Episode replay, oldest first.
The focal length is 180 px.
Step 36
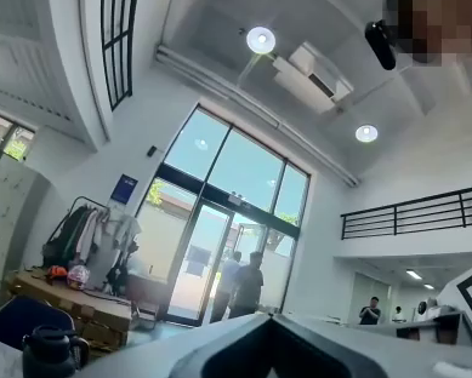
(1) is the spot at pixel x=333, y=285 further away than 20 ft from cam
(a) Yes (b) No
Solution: (b)
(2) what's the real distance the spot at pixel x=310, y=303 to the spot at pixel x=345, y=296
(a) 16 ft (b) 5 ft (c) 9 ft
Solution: (b)
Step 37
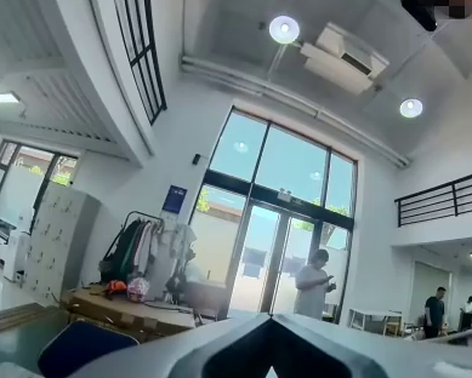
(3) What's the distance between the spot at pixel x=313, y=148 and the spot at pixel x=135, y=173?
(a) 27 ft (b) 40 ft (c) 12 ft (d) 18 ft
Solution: (c)
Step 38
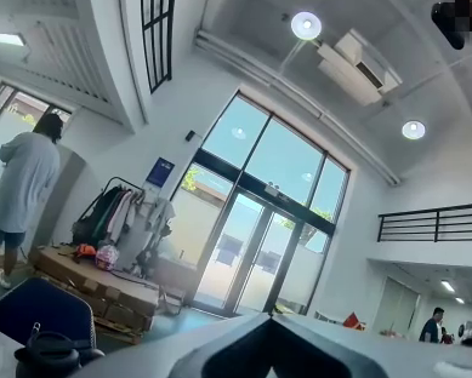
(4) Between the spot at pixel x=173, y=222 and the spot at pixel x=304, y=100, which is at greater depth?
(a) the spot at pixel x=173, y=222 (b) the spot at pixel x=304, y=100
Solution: (b)
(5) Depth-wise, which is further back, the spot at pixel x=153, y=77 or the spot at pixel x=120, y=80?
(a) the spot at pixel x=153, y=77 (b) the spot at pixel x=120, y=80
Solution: (a)
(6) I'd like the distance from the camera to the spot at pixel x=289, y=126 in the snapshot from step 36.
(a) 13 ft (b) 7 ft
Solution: (a)
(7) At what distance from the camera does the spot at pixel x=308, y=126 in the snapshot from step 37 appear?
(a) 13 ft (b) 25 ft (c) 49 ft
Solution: (a)
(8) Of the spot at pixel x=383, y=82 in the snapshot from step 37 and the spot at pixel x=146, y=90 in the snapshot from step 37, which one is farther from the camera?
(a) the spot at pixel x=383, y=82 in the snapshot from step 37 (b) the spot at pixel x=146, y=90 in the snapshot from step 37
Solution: (a)
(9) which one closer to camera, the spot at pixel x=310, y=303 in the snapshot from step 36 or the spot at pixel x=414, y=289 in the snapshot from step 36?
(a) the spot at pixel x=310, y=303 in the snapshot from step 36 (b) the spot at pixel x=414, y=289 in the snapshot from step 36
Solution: (a)
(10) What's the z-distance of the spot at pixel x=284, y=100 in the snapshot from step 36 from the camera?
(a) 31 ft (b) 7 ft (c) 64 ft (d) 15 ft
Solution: (d)
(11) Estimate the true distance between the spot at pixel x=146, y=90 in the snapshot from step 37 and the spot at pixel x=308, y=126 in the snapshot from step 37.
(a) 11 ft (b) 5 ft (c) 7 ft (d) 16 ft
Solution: (a)
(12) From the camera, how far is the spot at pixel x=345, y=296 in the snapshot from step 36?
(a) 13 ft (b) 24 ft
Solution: (a)
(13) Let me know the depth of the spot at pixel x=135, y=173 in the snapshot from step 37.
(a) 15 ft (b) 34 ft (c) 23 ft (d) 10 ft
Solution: (d)
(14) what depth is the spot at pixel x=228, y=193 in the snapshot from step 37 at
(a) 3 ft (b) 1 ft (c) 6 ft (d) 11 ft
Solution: (d)
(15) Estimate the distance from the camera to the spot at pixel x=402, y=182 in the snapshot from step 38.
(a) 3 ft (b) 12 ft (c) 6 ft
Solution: (b)
